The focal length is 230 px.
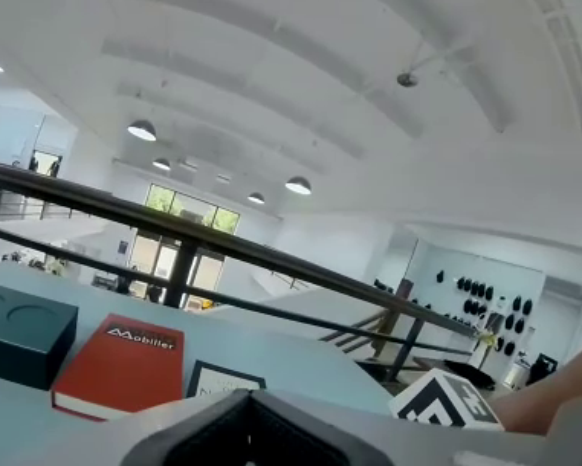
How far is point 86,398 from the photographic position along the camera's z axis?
0.521 feet

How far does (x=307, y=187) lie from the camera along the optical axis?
4.69 m

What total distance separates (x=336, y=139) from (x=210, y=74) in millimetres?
2672

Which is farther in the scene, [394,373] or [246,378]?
[394,373]

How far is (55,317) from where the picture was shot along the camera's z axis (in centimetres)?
22.3

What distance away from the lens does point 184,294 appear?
0.75 m

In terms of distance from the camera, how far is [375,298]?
3.575 ft

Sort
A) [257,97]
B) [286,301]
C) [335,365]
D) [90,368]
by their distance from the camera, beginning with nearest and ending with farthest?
[90,368]
[335,365]
[286,301]
[257,97]

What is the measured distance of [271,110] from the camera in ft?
14.28

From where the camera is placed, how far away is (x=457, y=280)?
14.276 ft

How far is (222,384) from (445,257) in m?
5.65

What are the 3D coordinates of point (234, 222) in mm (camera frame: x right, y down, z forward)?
(-1488, -313, 6081)

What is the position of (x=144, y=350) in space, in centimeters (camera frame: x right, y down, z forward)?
(-24.6, 19.6, 30.6)

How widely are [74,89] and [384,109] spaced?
5.19 metres

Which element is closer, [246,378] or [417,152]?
[246,378]

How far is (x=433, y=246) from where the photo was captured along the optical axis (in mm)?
5139

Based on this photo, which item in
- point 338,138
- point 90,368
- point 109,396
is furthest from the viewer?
point 338,138

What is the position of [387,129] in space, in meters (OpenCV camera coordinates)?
(1.690, -1.822, 3.972)

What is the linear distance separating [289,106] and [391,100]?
176.7 cm

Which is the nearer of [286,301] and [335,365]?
[335,365]

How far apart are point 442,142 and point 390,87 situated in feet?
4.40

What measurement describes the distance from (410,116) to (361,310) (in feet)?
10.06

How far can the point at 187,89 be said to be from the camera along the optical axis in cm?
405.3
